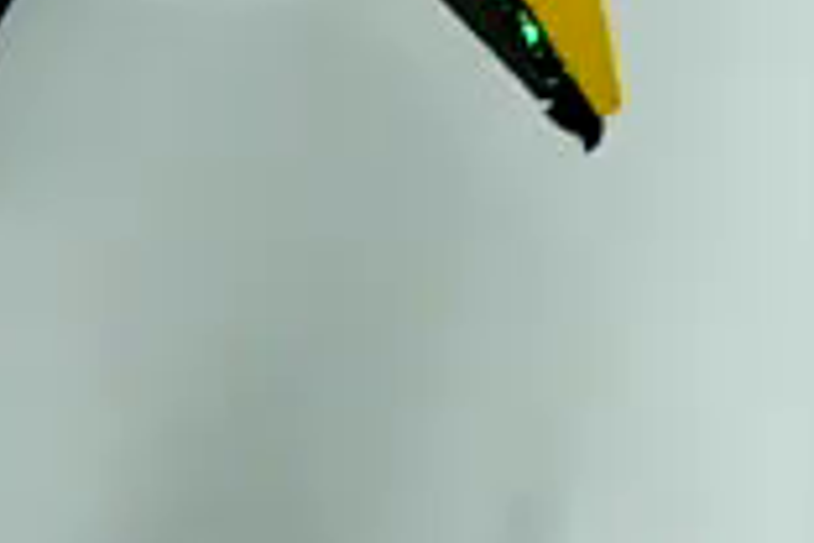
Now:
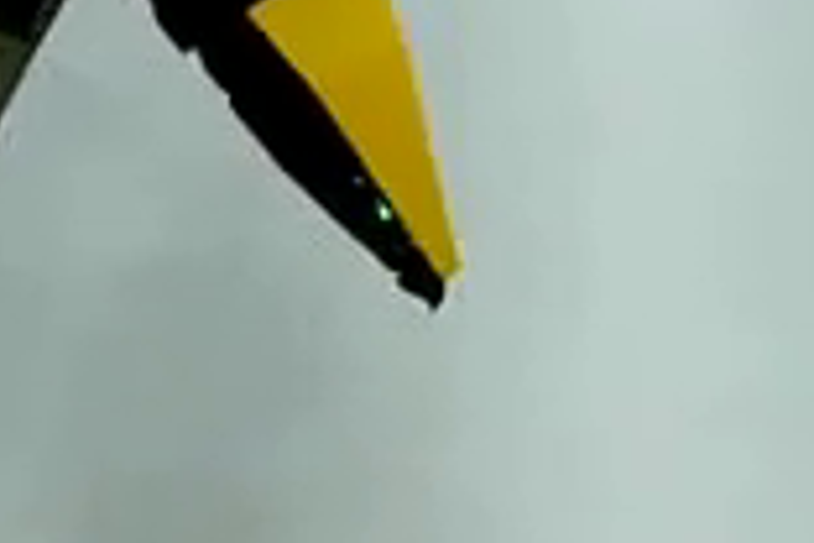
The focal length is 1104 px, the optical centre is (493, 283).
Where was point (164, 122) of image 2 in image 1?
out of view
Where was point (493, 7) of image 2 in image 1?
out of view
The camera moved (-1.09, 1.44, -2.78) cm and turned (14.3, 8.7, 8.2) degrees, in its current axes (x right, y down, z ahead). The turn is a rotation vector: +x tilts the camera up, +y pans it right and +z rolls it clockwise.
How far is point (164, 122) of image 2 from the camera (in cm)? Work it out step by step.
Same point in image 1: out of view, so can't triangulate
Depth: about 32.3 cm
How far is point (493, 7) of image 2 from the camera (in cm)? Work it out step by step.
Same point in image 1: out of view, so can't triangulate
Depth: about 35.9 cm
